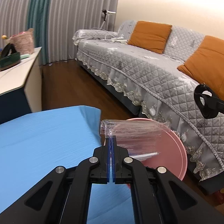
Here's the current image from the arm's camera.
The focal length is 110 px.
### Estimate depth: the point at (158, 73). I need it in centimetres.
45.0cm

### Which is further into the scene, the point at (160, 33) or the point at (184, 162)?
The point at (160, 33)

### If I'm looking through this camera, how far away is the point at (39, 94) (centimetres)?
50.5cm

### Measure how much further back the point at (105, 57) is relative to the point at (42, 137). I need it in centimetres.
57.2cm

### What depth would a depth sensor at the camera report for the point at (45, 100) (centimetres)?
81.0cm

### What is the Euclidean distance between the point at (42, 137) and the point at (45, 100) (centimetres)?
75.0cm

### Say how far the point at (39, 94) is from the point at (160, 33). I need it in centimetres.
123.4cm

